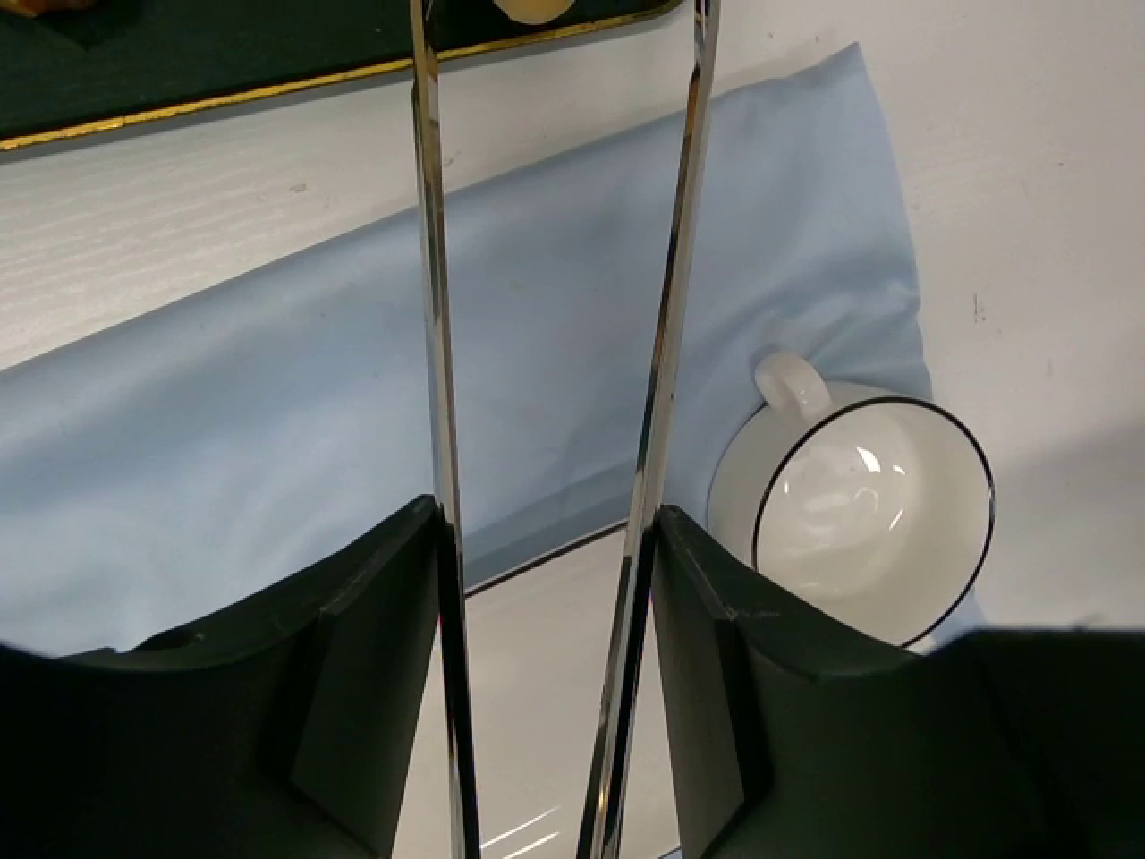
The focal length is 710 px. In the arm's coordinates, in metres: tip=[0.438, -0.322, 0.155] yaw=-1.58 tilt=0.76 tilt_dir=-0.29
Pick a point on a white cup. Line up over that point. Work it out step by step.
White cup: pixel (852, 493)
Going straight down, the gripper lands at: (475, 427)
Offset right in the picture ≈ 0.162 m
Offset up in the picture ≈ -0.033 m
Picture right, in the arm's axes = (cos(yaw), sin(yaw)) = (cos(-1.58), sin(-1.58)) = (-0.009, -1.000)
Picture up, in the arm's axes = (-sin(yaw), cos(yaw)) = (1.000, -0.009)
Move = offset right × picture right + offset up × picture up = 0.162 × (-0.009, -1.000) + (-0.033) × (1.000, -0.009) = (-0.034, -0.162) m
New position = tip + move = (0.438, -0.322) + (-0.034, -0.162) = (0.404, -0.484) m
Distance to move = √((-0.034)² + (-0.162)²) = 0.166 m
Already lined up (within 0.02 m)? 0.166 ≥ 0.02, so no
